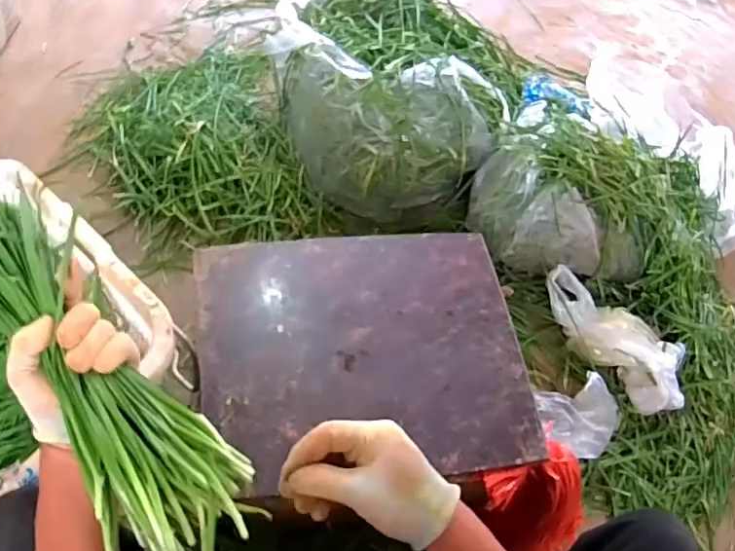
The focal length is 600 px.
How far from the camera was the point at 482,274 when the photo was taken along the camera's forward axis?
0.897 meters

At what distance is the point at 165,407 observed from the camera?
1.364ft

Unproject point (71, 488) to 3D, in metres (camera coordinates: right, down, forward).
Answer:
(-0.227, 0.164, 0.400)

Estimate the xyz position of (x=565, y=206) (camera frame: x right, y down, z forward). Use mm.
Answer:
(380, -135, 1094)

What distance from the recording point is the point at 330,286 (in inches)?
33.25

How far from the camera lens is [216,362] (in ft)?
2.455

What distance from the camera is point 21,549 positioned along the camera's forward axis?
0.393 m

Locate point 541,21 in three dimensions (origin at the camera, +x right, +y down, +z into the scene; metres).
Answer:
(0.629, -0.883, 1.895)

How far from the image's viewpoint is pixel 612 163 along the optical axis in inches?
43.47

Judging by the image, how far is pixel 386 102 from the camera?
107.5 cm

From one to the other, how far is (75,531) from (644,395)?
1004 mm

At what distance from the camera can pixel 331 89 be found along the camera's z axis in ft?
3.526

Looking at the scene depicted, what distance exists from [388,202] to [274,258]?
401mm

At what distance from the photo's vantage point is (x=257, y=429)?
0.703m
